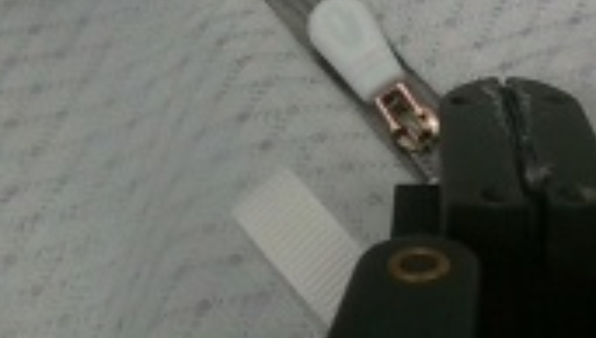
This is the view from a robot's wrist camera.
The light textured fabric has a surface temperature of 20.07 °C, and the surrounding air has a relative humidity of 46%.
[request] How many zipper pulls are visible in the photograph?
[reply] One zipper pull.
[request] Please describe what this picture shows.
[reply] The picture shows a light, textured fabric with a zipper that has a pale pull tab and a copper-coloured slider, a ribbed white strip, and black gripper parts at the lower right.
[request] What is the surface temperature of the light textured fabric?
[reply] The surface temperature of the fabric is 20.07 °C.
[request] Tell me which of the surface at (493,102) and the surface at (221,113) is more distant from the lens.
[reply] the surface at (221,113)
